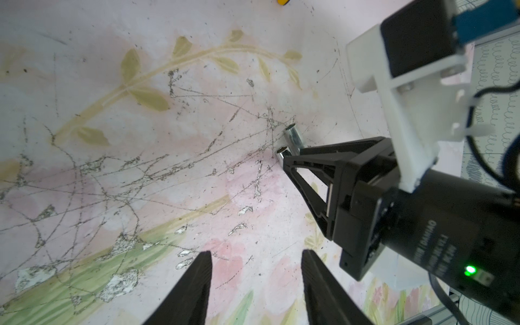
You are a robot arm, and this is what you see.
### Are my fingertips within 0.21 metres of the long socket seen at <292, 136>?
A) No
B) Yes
B

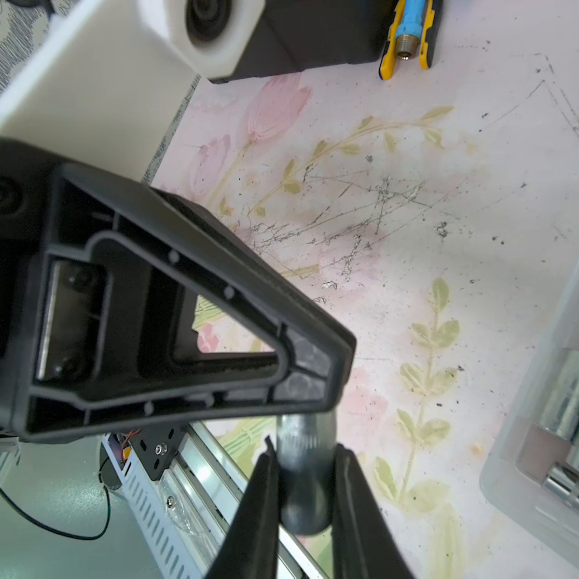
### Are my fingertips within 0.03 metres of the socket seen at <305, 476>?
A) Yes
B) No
A

